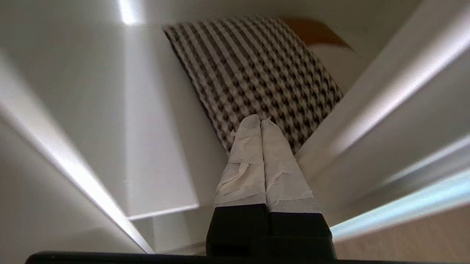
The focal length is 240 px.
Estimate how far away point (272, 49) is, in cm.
51.4
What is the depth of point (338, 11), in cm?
73.9
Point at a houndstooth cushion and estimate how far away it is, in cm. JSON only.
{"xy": [256, 70], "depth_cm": 46.8}
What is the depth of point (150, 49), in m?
0.601
